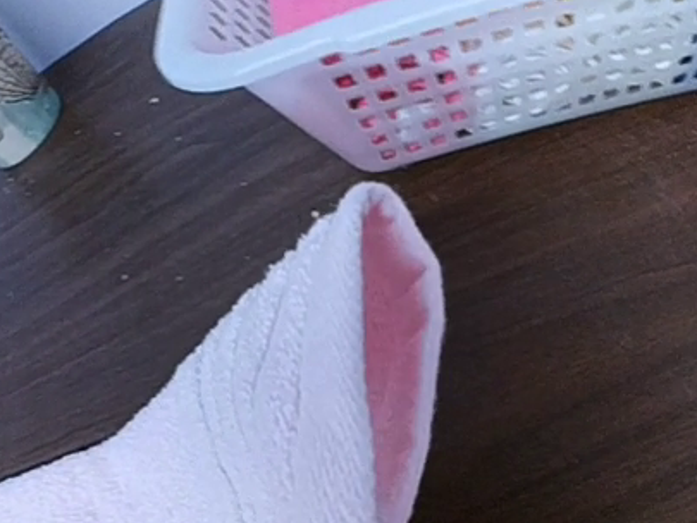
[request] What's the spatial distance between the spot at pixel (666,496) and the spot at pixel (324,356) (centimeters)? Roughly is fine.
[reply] 13 cm.
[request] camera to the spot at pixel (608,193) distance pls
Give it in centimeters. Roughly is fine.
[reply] 21 cm.
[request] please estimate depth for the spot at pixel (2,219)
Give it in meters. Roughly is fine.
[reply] 0.36 m.
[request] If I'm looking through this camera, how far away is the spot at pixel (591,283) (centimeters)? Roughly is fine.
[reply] 20 cm.
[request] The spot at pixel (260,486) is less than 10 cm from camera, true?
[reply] Nope.
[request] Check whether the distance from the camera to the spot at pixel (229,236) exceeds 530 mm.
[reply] Nope.
